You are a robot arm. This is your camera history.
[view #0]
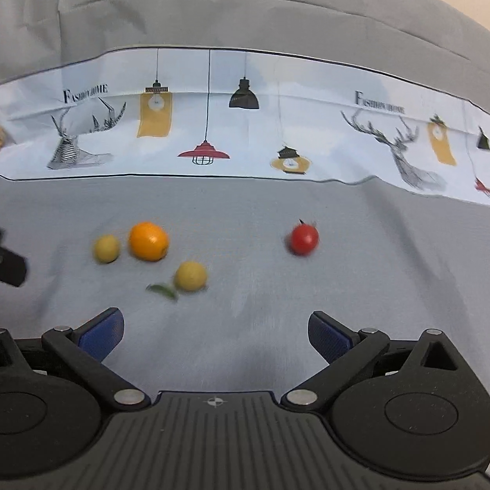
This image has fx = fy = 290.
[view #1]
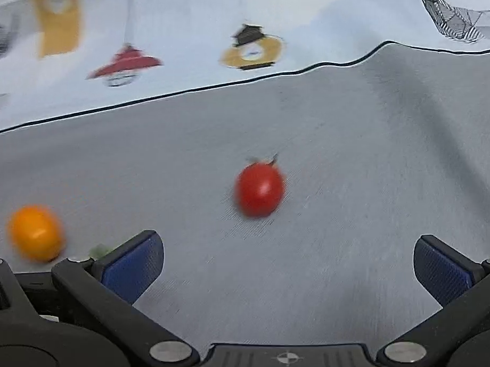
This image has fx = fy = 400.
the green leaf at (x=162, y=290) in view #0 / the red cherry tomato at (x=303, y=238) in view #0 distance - 14.7 cm.
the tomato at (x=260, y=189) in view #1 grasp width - 3.3 cm.
